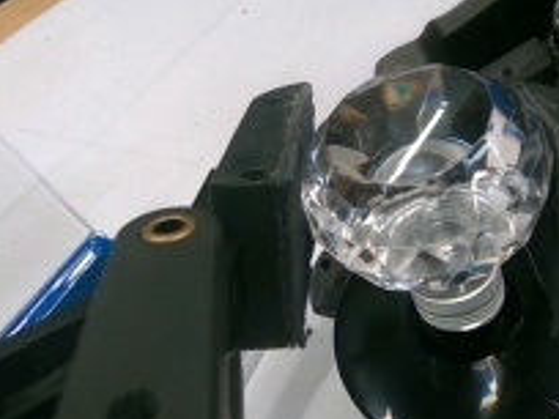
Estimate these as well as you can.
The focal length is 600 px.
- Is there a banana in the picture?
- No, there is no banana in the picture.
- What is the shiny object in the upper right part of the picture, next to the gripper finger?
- A clear faceted knob
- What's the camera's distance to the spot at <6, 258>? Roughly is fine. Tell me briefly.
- That's 12 inches.
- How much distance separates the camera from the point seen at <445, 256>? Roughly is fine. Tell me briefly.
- Somewhere near 3 inches.
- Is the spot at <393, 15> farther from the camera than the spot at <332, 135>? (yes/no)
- yes
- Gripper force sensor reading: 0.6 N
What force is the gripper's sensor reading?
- The gripper's force sensor reads 0.6 N.
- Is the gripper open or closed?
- The gripper is open, with a wide gap between its fingers.
